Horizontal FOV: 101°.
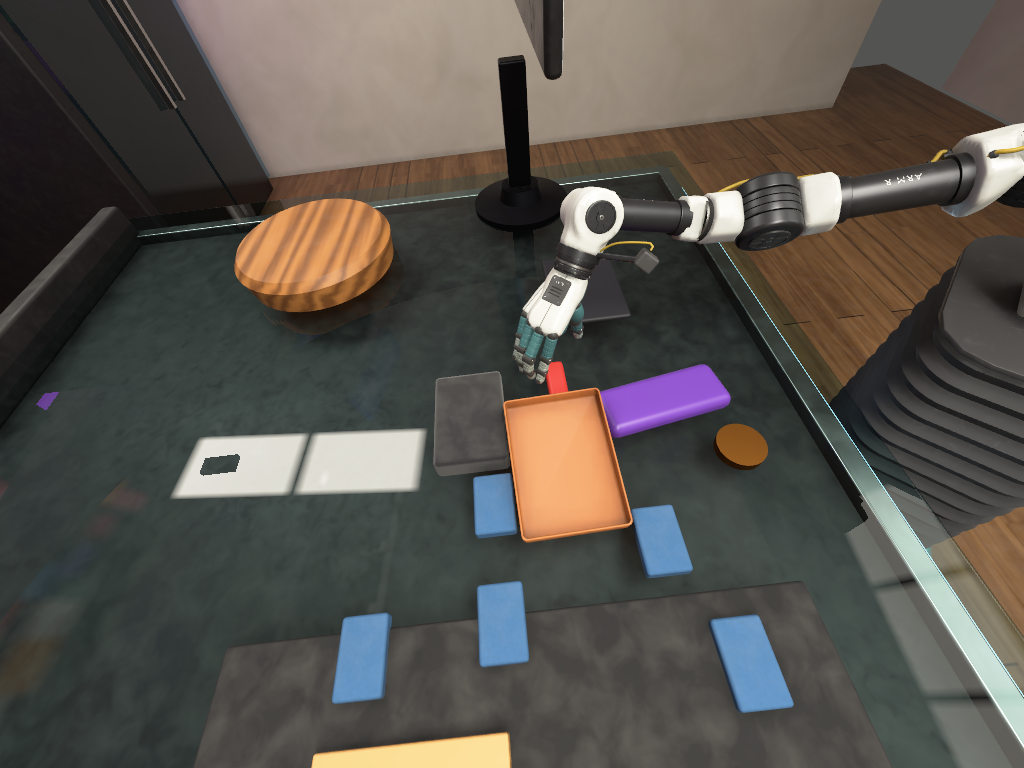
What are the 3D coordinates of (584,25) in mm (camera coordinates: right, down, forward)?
(490, -2422, 2847)

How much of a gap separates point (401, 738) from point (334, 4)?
3678 millimetres

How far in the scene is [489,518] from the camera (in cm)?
62.4

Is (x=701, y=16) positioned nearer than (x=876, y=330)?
No

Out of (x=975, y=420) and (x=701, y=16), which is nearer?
(x=975, y=420)

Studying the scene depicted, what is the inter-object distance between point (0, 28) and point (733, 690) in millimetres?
2873

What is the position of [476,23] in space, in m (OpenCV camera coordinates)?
(-0.235, -2.386, 2.789)

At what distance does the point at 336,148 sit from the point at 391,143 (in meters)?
0.432

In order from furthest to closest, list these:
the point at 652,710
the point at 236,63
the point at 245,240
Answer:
the point at 236,63, the point at 245,240, the point at 652,710

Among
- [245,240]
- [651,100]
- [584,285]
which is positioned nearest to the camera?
[584,285]

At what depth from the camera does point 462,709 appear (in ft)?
1.635

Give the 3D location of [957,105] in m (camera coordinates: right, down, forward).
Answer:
(3.430, -2.145, 3.245)

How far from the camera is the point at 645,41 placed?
2.946m

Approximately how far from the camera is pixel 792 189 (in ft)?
2.100

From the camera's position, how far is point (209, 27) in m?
2.688

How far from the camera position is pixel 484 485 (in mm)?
656

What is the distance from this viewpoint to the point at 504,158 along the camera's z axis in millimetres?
3317

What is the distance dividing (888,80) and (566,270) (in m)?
4.998

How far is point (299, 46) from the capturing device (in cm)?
280.2

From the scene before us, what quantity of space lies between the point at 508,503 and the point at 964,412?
2.551 feet

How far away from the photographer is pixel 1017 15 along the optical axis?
2.913 m

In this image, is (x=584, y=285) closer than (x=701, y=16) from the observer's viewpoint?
Yes

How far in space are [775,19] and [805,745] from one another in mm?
4096
